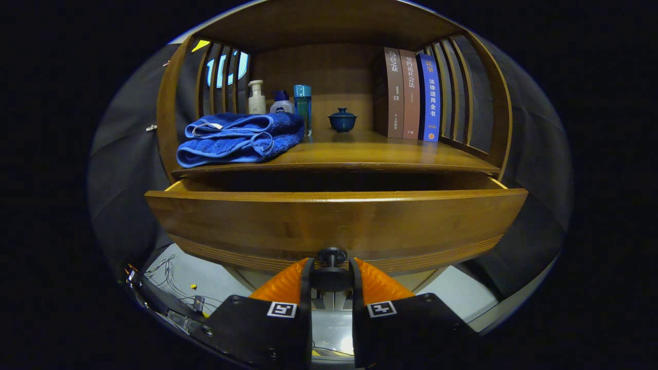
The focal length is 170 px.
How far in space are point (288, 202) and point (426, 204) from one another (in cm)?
10.1

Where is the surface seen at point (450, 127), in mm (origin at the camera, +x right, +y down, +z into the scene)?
(268, -170, 288)

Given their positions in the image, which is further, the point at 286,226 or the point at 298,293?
the point at 286,226

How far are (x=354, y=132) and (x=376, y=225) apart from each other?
33.5 centimetres

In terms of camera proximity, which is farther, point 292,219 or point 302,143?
point 302,143

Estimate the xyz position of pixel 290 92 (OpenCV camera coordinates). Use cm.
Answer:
(-12.7, -33.9, 40.7)

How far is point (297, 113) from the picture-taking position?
331 mm

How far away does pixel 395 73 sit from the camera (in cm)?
24.7

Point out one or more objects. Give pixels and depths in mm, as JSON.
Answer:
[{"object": "cream pump bottle", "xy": [256, 97], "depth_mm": 309}, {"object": "dark blue lidded cup", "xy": [342, 121], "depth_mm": 354}, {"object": "counter", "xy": [370, 154], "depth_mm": 203}, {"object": "tall teal bottle", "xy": [303, 105], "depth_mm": 318}, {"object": "dark round knob", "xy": [331, 255], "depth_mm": 127}, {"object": "folded blue towel", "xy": [239, 139], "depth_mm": 175}]

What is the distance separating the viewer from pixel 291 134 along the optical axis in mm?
256

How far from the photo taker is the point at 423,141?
1.022ft

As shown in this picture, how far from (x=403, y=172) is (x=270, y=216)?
0.473 feet

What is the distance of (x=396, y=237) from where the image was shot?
0.13 meters

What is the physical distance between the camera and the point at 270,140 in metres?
0.17

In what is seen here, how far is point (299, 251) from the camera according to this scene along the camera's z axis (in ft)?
0.45

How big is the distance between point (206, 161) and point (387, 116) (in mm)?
348

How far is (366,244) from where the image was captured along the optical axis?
0.13m

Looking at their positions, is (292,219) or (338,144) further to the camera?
(338,144)
